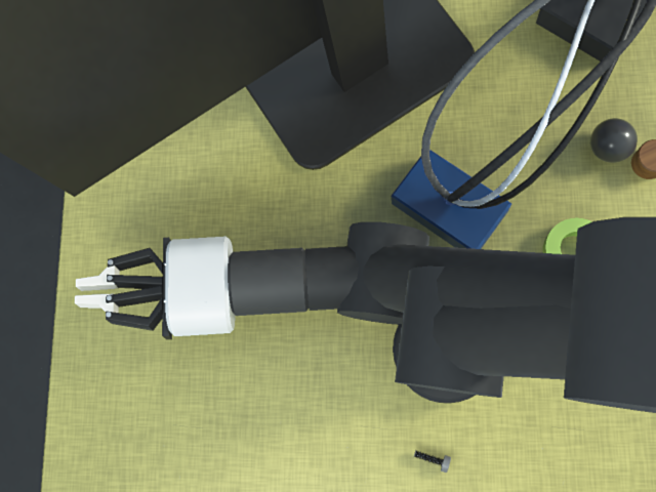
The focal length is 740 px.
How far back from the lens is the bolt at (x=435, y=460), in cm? 68.0
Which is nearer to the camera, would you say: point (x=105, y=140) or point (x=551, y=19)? point (x=105, y=140)
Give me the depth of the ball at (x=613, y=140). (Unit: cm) 69.3
